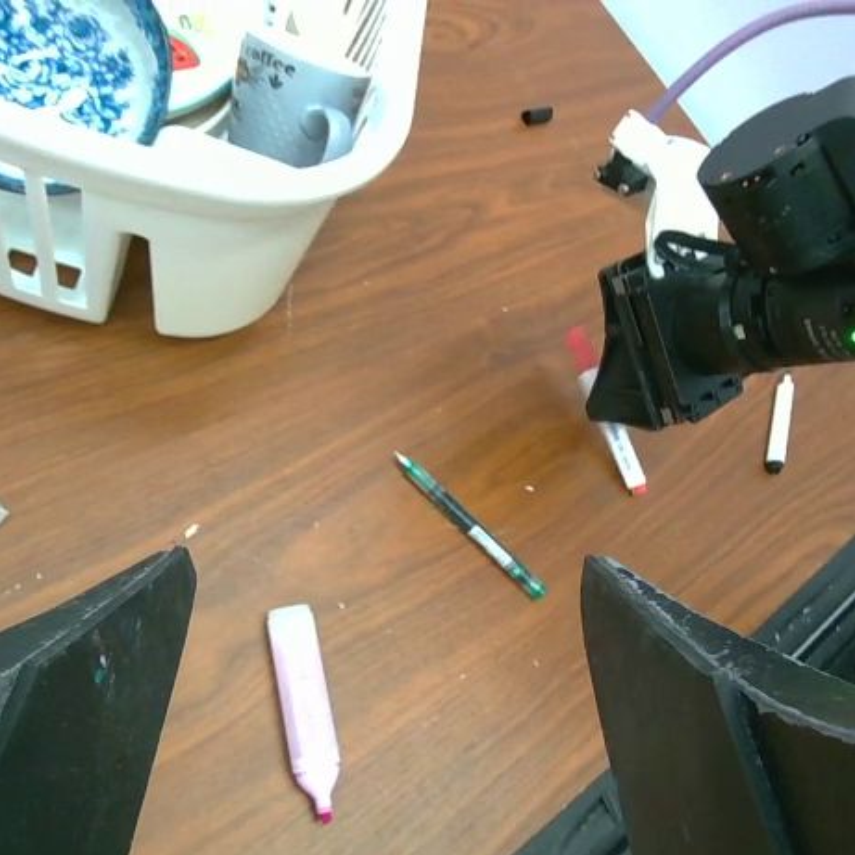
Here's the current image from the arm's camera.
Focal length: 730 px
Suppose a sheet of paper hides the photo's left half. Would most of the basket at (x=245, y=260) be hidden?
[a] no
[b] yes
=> b
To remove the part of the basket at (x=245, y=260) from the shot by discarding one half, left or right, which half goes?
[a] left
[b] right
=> a
